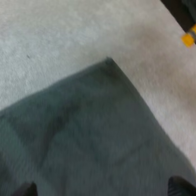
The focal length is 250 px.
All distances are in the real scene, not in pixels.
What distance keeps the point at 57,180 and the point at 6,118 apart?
8.8 centimetres

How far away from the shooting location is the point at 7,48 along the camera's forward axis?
31.4 centimetres

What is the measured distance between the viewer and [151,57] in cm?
45.1

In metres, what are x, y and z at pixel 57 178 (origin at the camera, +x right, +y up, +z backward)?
(-0.045, -0.089, -0.273)

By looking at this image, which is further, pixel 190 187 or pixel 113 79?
pixel 113 79

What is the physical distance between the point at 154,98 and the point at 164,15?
22.2 centimetres

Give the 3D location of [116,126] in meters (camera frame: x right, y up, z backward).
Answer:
(0.025, -0.039, -0.342)

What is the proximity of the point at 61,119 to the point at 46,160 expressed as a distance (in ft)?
0.178

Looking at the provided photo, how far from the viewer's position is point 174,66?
472 mm

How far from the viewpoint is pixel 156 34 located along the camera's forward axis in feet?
1.607

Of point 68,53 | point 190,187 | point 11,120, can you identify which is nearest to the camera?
point 190,187

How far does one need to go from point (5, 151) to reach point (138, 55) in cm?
27.6

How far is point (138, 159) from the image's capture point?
1.102ft

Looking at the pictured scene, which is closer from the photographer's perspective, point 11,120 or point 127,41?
point 11,120

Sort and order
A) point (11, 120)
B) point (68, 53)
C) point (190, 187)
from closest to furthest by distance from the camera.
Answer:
point (190, 187) < point (11, 120) < point (68, 53)

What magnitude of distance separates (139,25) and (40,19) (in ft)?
0.658

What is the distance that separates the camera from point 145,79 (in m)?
0.417

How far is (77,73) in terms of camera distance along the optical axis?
1.152ft

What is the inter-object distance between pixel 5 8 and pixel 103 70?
16.0 cm

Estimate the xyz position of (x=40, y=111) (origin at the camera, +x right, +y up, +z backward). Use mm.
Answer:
(-69, -16, -298)

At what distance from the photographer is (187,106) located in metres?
0.438

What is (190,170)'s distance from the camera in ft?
1.229

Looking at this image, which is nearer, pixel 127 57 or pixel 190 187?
pixel 190 187
